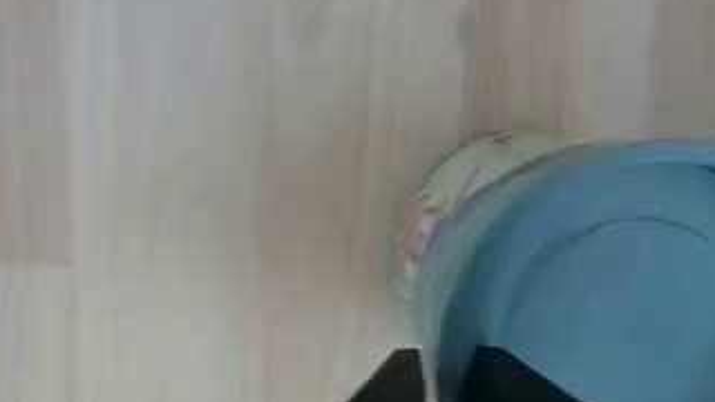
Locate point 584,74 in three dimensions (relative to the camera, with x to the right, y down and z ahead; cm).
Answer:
(5.3, -2.9, 17.1)

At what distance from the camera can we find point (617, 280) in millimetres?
107

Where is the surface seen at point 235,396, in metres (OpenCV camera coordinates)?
(-0.030, 0.049, 0.179)

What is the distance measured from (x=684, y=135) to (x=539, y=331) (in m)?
0.092

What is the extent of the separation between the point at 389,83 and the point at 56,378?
109mm

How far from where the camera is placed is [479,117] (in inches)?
6.74

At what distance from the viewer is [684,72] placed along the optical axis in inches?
6.77

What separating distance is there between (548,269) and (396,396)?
35 mm

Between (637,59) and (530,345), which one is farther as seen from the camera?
(637,59)

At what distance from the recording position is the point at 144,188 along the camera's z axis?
0.171 metres

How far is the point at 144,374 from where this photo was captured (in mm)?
178

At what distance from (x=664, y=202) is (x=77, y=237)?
0.428ft

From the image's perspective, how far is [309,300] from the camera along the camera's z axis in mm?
176

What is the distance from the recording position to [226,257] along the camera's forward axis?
0.174 m

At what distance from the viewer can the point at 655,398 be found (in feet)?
0.354

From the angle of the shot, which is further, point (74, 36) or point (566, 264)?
point (74, 36)

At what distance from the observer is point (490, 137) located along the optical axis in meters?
0.166

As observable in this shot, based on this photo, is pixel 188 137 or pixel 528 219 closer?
pixel 528 219

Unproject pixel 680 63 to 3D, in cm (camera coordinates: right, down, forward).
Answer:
(7.7, -3.2, 17.1)

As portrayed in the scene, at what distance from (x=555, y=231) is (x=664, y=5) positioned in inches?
3.61

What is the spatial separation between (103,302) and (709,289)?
5.26 inches
